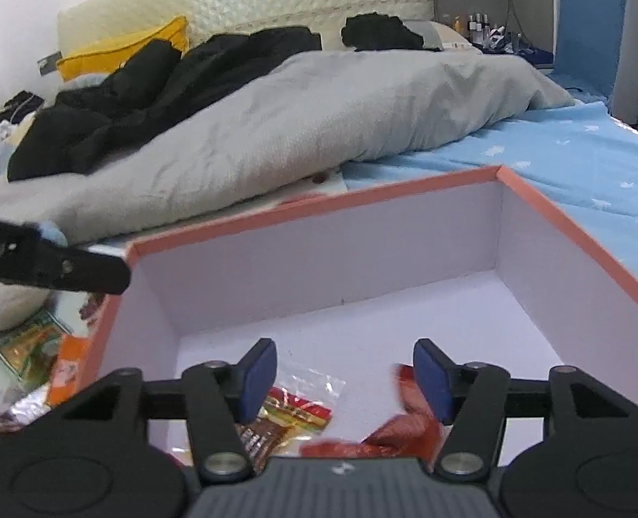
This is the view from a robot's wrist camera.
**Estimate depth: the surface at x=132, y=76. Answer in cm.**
It's about 72.7 cm away.

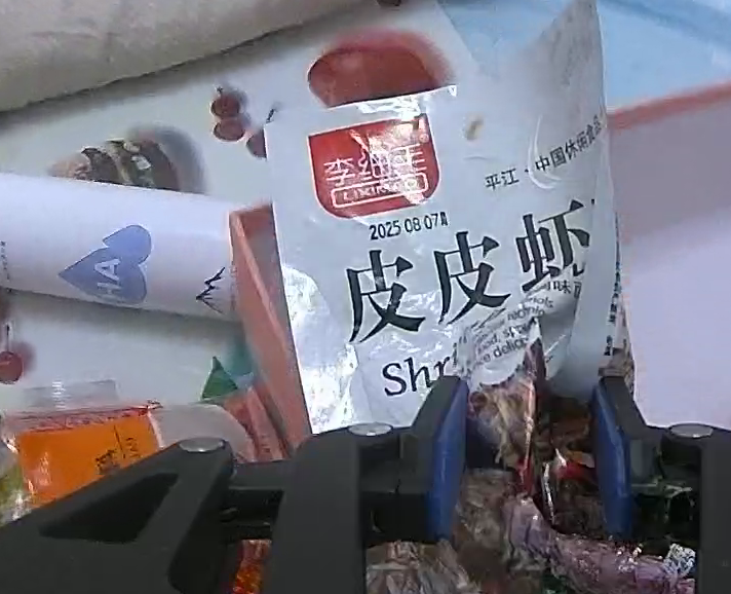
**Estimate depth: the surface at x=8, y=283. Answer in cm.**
It's about 36.3 cm away.

